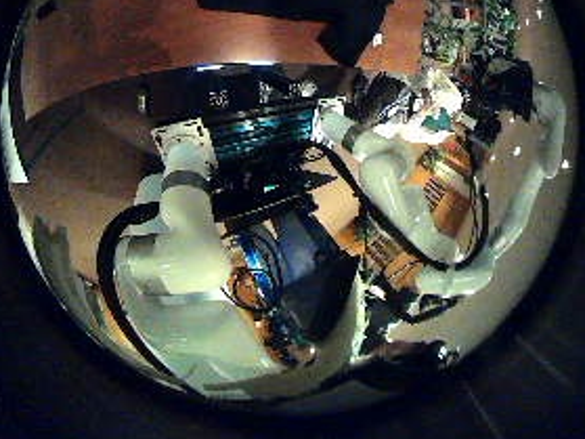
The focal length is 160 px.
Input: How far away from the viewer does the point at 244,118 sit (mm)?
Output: around 335mm
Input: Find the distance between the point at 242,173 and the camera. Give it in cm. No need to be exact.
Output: around 48cm
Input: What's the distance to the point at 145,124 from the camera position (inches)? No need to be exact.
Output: around 26in
